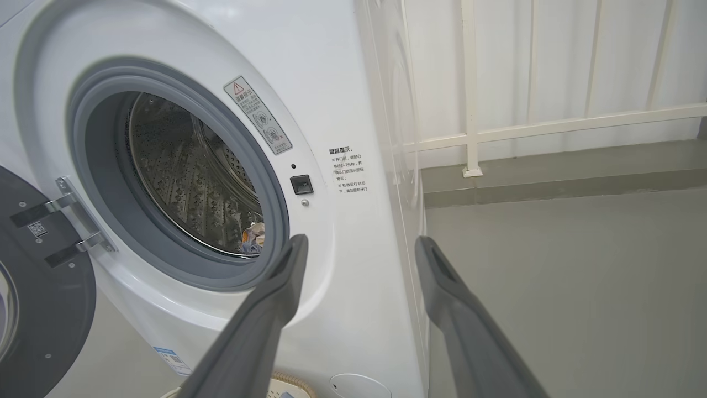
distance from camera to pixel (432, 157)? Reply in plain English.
The estimated depth of pixel (432, 157) from the camera is 102.3 centimeters.

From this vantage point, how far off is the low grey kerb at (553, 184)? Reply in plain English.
The depth of the low grey kerb at (553, 184) is 85.4 centimeters.

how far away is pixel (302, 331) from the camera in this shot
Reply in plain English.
Pixel (302, 331) sits 38.3 centimeters from the camera.

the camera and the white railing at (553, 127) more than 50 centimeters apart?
Yep.

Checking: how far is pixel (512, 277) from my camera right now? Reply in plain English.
Pixel (512, 277) lies at roughly 66.8 centimeters from the camera.

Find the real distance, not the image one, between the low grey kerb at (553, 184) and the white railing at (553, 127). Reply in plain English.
The actual distance between the low grey kerb at (553, 184) and the white railing at (553, 127) is close to 18.5 centimeters.

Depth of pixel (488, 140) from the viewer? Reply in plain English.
Looking through the camera, pixel (488, 140) is about 91.5 centimeters away.

